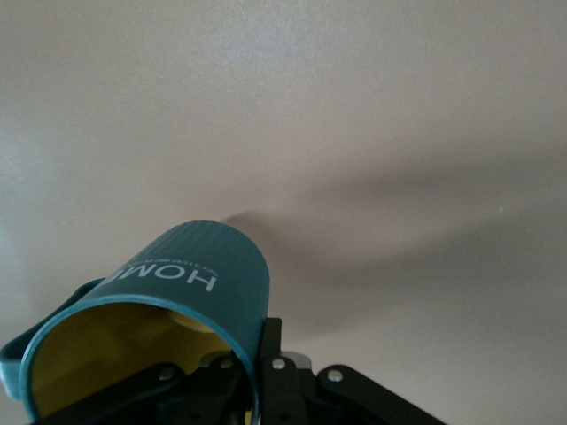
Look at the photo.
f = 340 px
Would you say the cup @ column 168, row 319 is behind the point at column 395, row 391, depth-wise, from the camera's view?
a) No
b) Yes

a

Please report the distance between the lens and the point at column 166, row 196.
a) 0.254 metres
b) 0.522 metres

a

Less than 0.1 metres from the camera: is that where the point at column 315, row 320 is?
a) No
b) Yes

a

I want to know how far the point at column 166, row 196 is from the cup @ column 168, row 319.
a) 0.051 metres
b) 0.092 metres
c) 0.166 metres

b

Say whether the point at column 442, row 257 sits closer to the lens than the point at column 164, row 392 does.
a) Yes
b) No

b

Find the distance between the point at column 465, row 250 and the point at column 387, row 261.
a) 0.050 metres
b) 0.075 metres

a

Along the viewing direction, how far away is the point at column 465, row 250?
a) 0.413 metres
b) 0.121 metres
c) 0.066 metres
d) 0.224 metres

d

